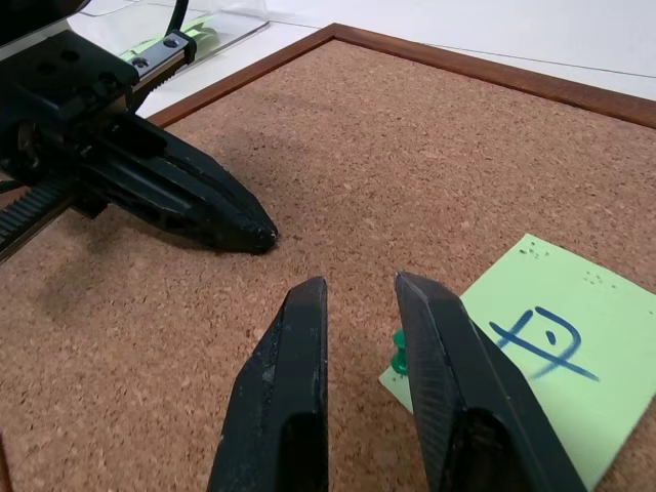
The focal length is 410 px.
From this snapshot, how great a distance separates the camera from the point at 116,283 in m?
0.157

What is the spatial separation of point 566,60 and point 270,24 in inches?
9.43

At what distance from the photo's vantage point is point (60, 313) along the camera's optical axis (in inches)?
5.94

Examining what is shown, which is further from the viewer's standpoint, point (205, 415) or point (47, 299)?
point (47, 299)

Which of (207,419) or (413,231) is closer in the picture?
(207,419)

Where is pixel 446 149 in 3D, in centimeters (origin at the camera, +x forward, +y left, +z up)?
(18.3, -5.5, 4.4)

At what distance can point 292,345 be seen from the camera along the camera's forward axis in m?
0.071

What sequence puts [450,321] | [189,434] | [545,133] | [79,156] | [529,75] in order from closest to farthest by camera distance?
[450,321] < [189,434] < [79,156] < [545,133] < [529,75]

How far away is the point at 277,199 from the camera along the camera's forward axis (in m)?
0.177

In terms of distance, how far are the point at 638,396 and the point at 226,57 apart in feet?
1.065

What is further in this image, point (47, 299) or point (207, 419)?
point (47, 299)

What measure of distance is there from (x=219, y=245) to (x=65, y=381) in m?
0.068

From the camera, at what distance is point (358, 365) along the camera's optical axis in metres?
0.120

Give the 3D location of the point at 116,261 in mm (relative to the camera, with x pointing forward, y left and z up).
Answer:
(165, 85, -6)

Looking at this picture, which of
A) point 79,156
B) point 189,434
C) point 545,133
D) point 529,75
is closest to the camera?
point 189,434

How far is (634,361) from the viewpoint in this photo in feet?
0.356

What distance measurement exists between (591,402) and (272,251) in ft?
0.362

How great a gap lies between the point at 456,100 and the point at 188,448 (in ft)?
0.639

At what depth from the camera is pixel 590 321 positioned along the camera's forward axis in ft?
0.387

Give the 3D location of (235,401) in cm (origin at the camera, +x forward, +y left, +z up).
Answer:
(6.3, 1.4, -2.4)

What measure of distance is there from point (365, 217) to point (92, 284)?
111 millimetres

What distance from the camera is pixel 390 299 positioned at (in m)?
0.134

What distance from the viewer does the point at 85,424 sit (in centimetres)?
12.0
